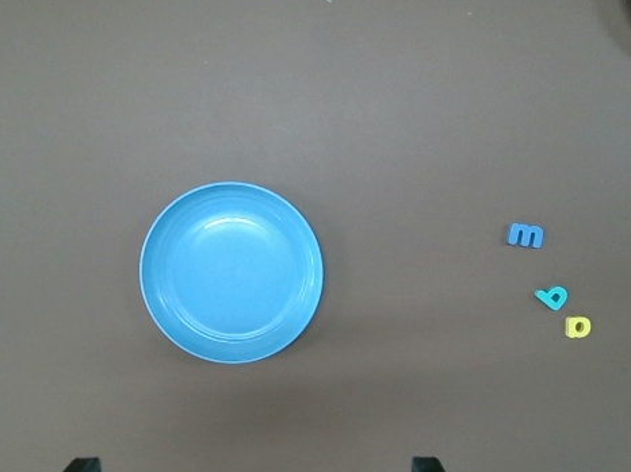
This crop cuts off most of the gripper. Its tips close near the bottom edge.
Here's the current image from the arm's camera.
Is the blue plate located at [230, 261] to the gripper's left or to its right? left
Up or down, and how much, to bring the fingers in line with the blue plate located at [230, 261] in the wrist camera picture (millimeters)? 36 mm up
